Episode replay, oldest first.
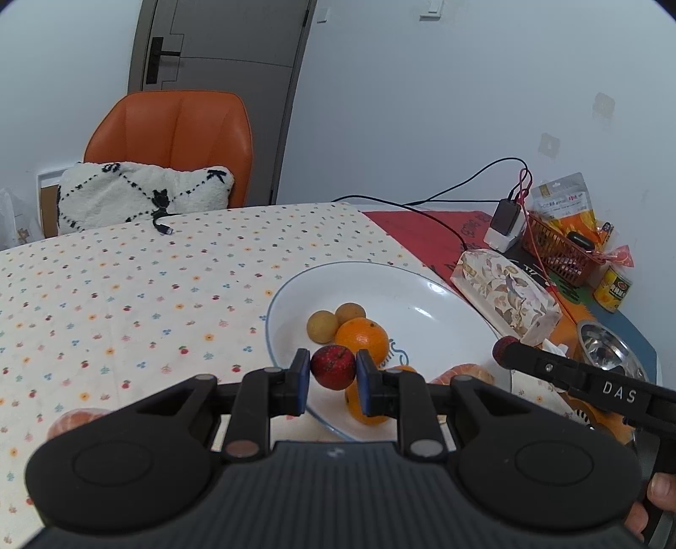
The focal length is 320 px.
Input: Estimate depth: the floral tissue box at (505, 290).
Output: 331 millimeters.
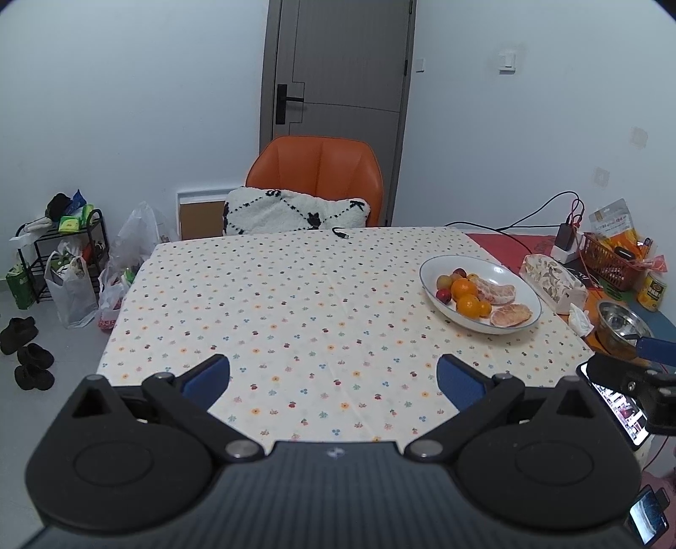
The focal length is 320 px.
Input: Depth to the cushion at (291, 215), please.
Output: About 988 millimeters from the camera.
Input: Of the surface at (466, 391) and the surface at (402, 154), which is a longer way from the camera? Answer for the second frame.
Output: The more distant is the surface at (402, 154).
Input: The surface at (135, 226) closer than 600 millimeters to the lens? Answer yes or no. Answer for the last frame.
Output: no
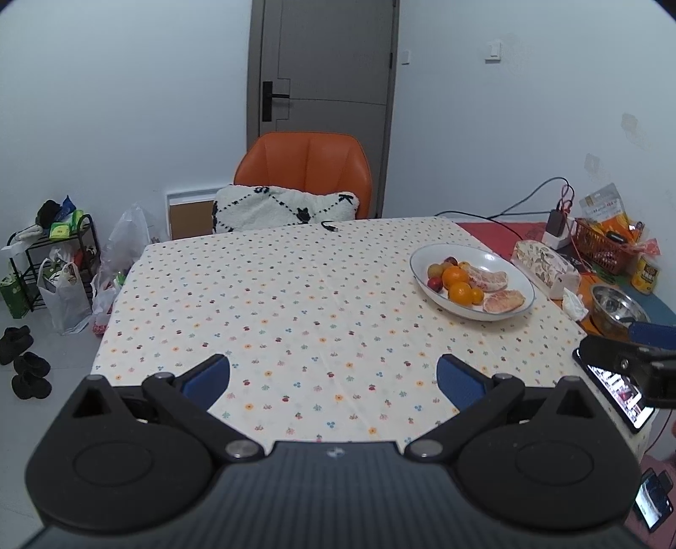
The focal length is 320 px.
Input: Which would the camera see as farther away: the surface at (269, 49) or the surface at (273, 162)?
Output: It would be the surface at (269, 49).
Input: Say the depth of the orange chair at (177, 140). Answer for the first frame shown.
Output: The orange chair at (177, 140) sits about 716 millimeters away.
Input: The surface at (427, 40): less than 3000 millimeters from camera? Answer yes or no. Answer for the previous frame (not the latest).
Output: yes
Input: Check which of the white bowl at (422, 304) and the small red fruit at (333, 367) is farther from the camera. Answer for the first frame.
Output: The white bowl is deeper.
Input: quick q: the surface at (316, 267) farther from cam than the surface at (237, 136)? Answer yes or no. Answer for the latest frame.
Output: no
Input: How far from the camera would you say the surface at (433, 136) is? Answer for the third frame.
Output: Depth: 1465 millimeters.
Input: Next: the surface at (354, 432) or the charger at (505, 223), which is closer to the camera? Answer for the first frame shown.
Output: The surface at (354, 432) is closest.
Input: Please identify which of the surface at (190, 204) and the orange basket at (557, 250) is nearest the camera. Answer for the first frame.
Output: Should be the orange basket at (557, 250).
